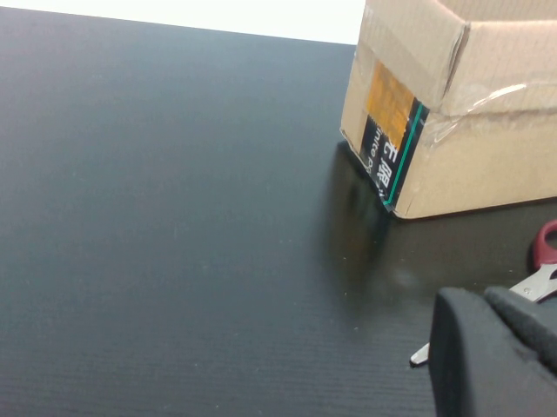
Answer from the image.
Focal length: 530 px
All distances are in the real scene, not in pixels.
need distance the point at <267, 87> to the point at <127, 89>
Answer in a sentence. Between the point at <267, 87> and the point at <127, 89>, the distance is 12.0 centimetres.
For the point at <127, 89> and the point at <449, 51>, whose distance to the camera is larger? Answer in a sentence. Of the two, the point at <127, 89> and the point at <449, 51>, the farther is the point at <127, 89>.
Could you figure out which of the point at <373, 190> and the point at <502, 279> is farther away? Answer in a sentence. Comparing how far the point at <373, 190> and the point at <502, 279> are from the camera, the farther is the point at <373, 190>.
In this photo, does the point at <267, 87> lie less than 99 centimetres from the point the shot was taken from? Yes
